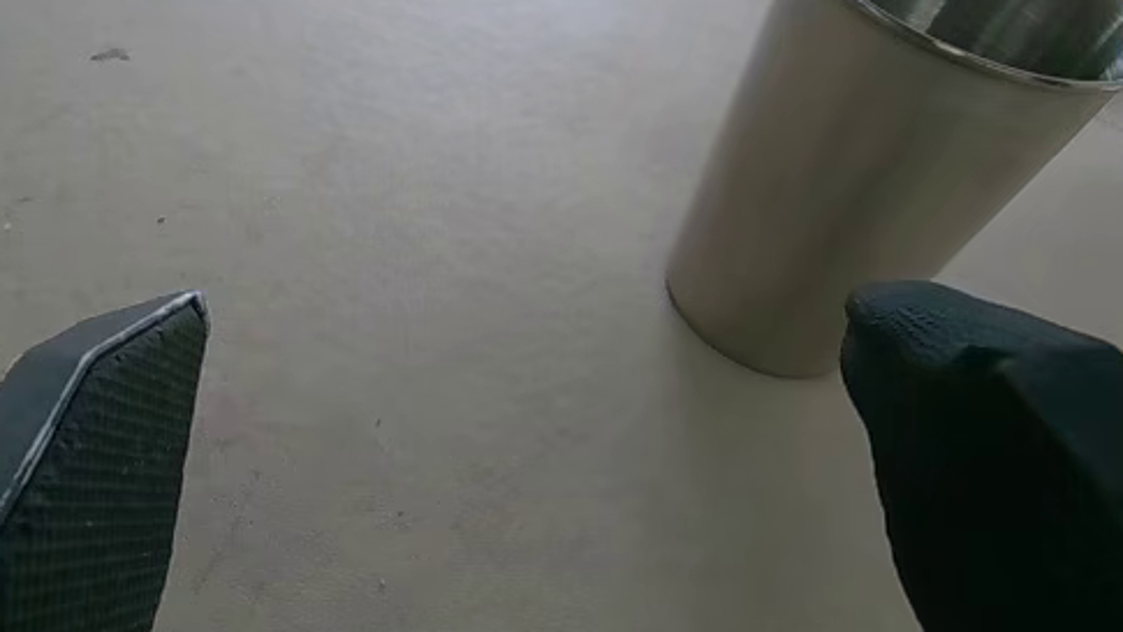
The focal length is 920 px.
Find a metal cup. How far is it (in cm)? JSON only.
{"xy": [936, 49], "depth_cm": 13.7}
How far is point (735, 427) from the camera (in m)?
0.170
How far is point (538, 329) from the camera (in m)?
0.179
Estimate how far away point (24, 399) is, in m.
0.070
